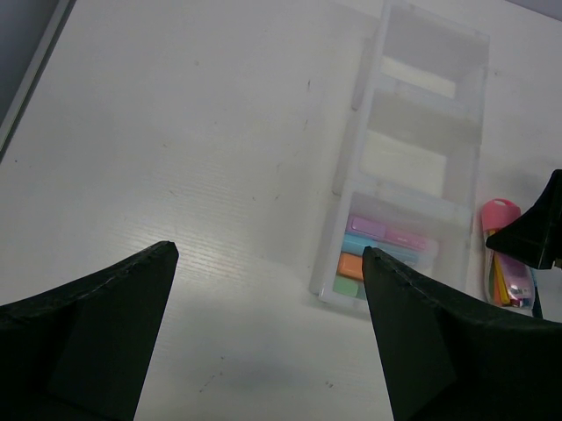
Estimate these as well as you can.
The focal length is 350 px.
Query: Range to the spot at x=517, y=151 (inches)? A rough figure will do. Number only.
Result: 19
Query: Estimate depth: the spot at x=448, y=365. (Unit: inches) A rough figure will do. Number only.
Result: 3
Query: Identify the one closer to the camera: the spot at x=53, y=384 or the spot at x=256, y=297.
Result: spot at x=53, y=384
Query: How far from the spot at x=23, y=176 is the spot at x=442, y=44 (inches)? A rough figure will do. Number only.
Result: 20
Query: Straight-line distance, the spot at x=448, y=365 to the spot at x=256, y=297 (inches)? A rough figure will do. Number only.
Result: 12
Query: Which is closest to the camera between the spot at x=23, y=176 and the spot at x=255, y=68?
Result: spot at x=23, y=176
